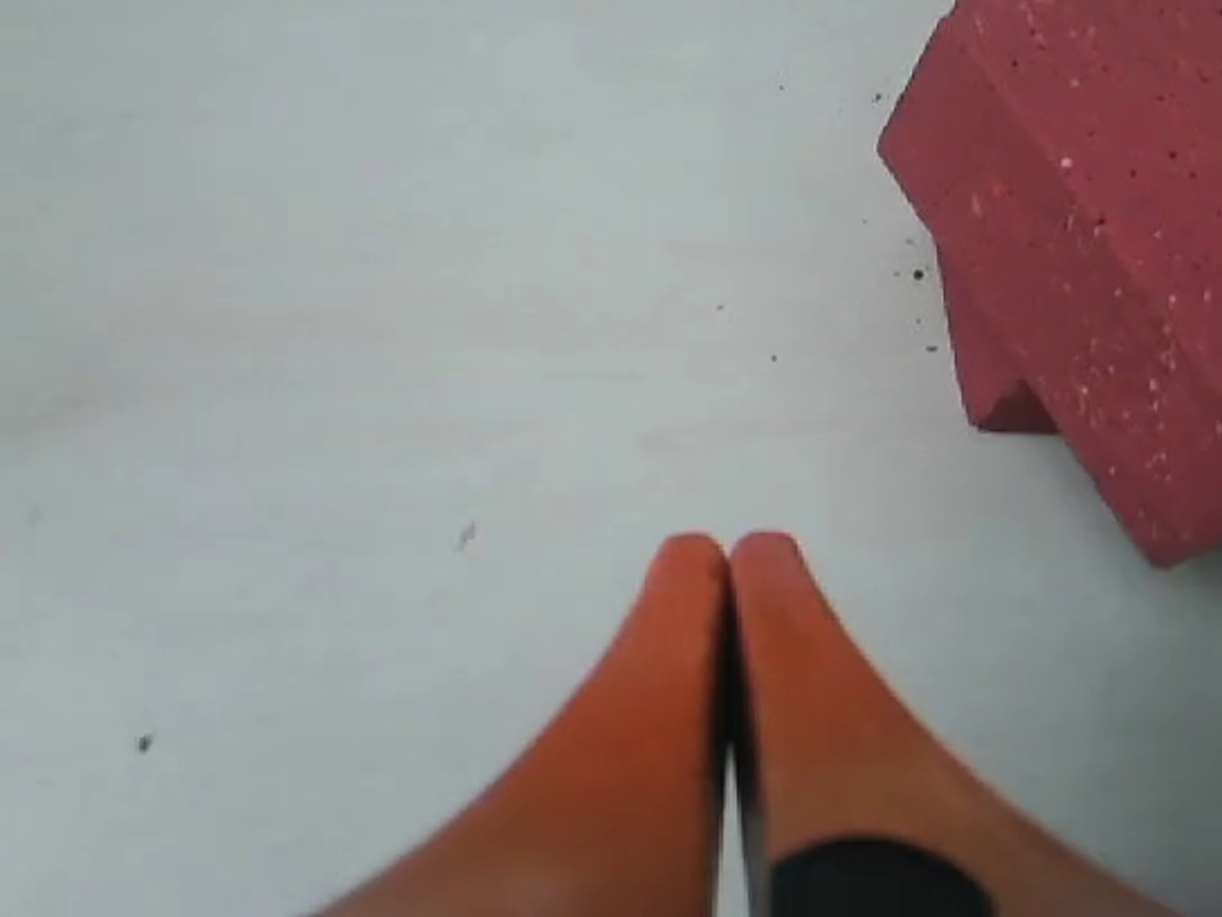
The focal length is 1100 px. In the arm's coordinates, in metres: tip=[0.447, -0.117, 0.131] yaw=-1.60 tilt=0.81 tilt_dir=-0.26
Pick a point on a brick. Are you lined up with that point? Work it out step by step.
Brick: at (1180, 198)
Spot straight below the gripper: (564, 730)
Error right in the image: about 0.101 m
Error up in the image: about 0.092 m
Image right, in the arm's axes = (cos(yaw), sin(yaw)) = (cos(-1.60), sin(-1.60)) = (-0.029, -1.000)
Image up, in the arm's axes = (-sin(yaw), cos(yaw)) = (1.000, -0.029)
Move = error right * image right + error up * image up = 0.101 * (-0.029, -1.000) + 0.092 * (1.000, -0.029) = (0.089, -0.104) m
Goal = tip + move = (0.447, -0.117) + (0.089, -0.104) = (0.536, -0.221) m
Distance to move = sqrt(0.089^2 + (-0.104)^2) = 0.137 m
Lined up (within 0.02 m)? 0.137 >= 0.02, so no
